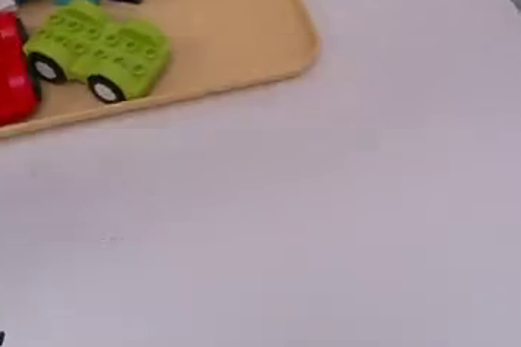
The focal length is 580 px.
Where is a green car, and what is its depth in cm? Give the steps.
Position in the image: (120, 59)
Edge pixels: (38, 29), (160, 75)
Span in pixels = sqrt((160 - 38)^2 + (75 - 29)^2) = 130 px
Real span: about 9.6 cm
Depth = focal length * real span / span in pixels = 580 * 9.6 / 130 = 42.8 cm
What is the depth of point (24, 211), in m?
0.35
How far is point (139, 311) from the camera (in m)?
0.32
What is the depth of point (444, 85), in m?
0.42
